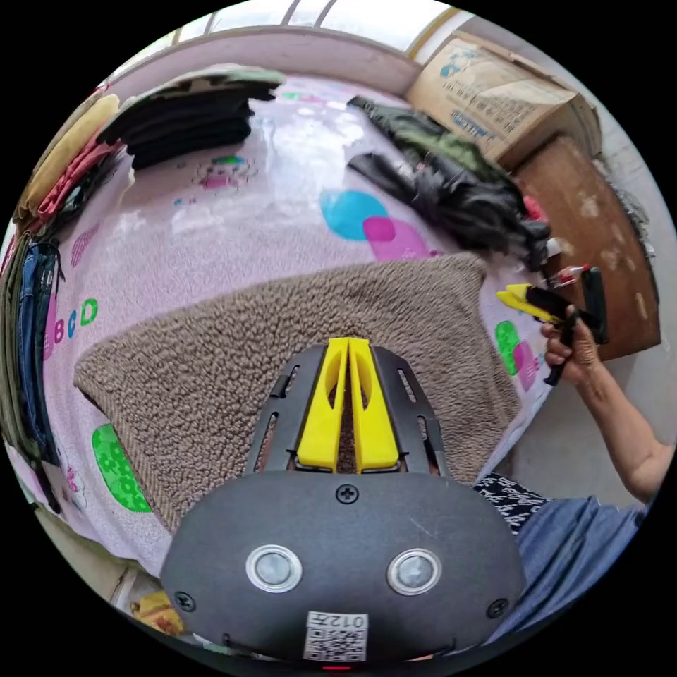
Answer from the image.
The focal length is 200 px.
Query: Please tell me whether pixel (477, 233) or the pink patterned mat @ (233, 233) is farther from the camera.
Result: pixel (477, 233)
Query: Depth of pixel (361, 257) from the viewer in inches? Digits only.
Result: 10.1
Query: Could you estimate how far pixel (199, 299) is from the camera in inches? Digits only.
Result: 7.2
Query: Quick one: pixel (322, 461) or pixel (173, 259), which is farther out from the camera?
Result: pixel (173, 259)
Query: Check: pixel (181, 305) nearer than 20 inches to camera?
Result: yes
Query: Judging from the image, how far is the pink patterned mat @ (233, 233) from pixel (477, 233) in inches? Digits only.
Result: 16.9
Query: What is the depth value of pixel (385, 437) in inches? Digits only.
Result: 2.7
